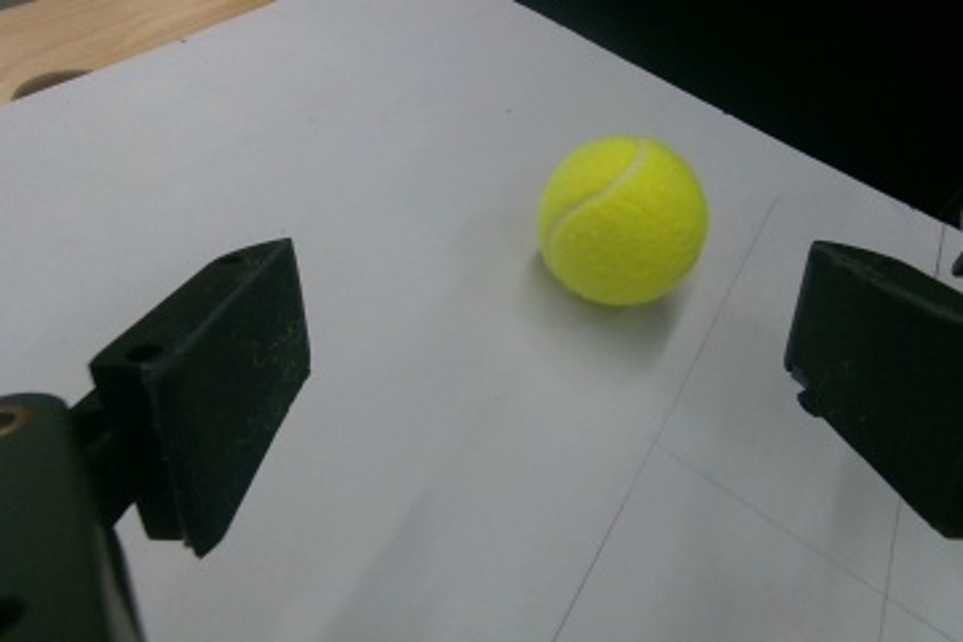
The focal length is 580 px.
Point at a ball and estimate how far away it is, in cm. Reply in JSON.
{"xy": [627, 220], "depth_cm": 20.3}
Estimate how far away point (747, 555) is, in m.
0.198
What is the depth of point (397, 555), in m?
0.173
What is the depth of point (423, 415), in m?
0.202
